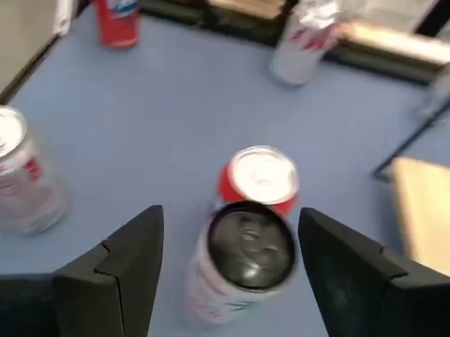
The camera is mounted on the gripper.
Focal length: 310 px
Assuming the gripper does not move, does the dark-topped can at pixel (250, 248) need to slide leftward to line up with it?
A: Yes B: No

A

The red can at pixel (262, 178): move left or right to align with the gripper?
A: right B: left

B

To get the red can at pixel (262, 178) onto the dark-topped can at pixel (250, 248), is the required image direction down or up?
A: up B: down

B

